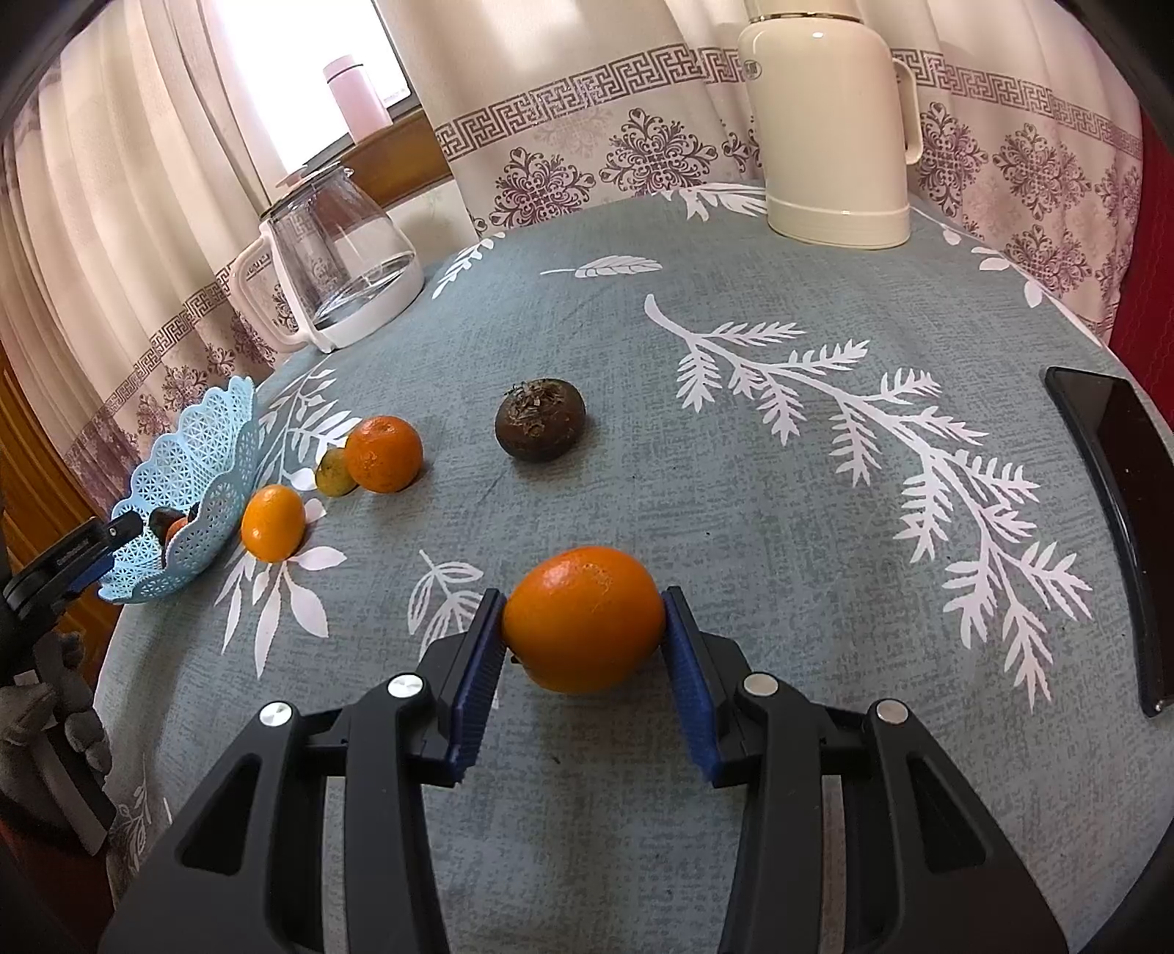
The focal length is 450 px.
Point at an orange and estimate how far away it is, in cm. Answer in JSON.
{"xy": [585, 617], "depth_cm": 10.0}
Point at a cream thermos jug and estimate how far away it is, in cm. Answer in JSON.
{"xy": [841, 200], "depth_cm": 23.5}
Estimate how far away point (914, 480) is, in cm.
12.8
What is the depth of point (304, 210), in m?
0.332
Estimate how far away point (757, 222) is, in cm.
32.3
